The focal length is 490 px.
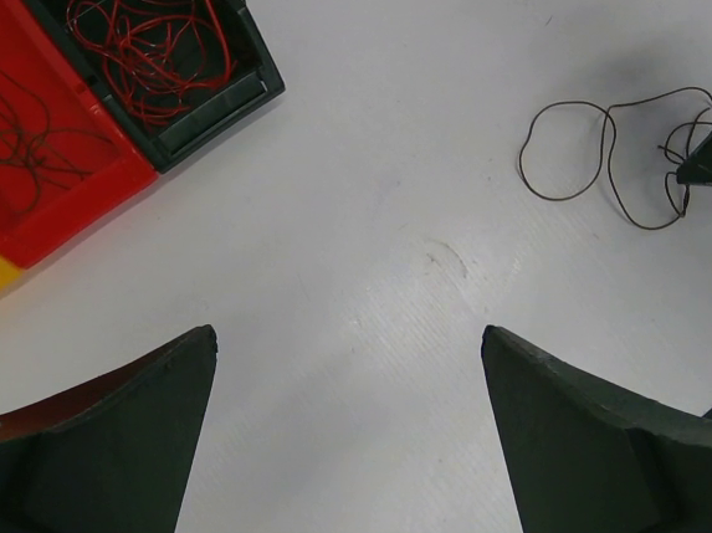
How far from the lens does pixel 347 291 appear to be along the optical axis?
38.9 cm

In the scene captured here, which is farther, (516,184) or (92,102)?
(516,184)

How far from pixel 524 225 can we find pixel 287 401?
0.788ft

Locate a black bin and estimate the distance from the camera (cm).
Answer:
[220, 106], 37.0 cm

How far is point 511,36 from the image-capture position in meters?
0.44

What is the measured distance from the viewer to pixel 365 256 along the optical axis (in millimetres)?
395

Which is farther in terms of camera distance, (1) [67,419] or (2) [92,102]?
(2) [92,102]

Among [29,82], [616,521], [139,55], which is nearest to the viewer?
[616,521]

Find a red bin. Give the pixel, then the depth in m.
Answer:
(71, 199), 0.347 m

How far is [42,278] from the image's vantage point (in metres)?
0.38

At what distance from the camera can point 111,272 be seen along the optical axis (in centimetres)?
38.1

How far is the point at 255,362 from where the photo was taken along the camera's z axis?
376 millimetres

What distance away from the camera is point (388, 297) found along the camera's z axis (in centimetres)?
39.0

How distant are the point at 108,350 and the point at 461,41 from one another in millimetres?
391

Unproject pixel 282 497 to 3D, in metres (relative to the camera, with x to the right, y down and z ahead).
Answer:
(-0.055, 0.174, 0.360)

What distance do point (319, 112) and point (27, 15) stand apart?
213mm

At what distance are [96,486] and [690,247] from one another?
0.47 m

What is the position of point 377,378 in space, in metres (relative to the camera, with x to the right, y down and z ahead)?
(0.016, 0.087, 0.379)

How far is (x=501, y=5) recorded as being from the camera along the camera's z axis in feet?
1.45
